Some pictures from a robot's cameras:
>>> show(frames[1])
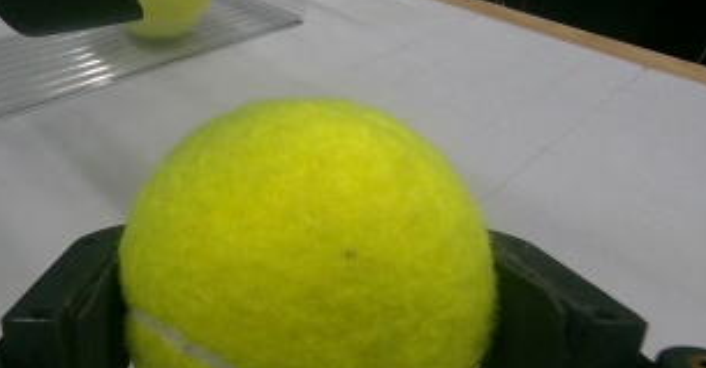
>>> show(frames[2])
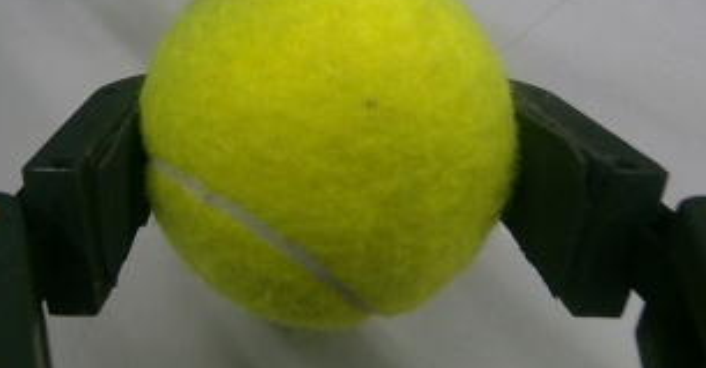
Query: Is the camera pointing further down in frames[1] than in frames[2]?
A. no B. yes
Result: A
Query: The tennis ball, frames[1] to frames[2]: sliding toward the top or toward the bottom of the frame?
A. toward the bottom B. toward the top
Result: B
